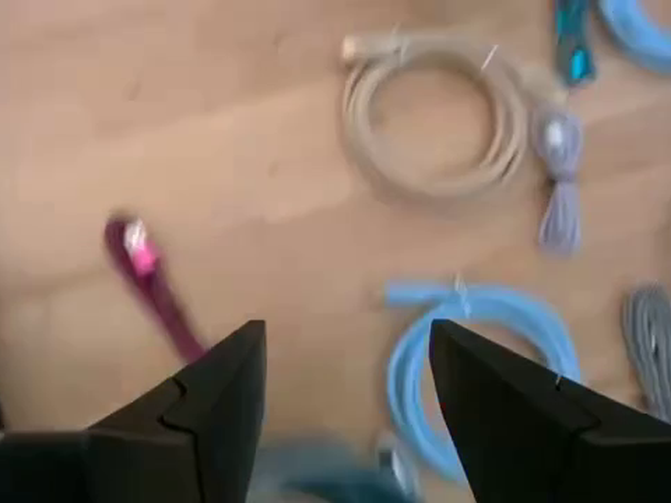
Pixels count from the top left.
Is point (466, 414) nearer the camera than point (431, 60), or is it the reverse? point (466, 414)
Estimate the real-world distance between point (466, 414) and point (431, 60). 324 mm
How much distance separates the camera from point (501, 285)? 342 mm
What's the straight distance from point (501, 285) over to point (69, 102)? 348 mm
What is the distance between point (46, 162) and point (281, 108), measured point to point? 178 mm
quick q: point (281, 108) under 610 mm from the cam? yes
Estimate the distance between the camera and point (218, 299). 321 mm
So how far away from us is point (46, 162) in this picture? 318 mm
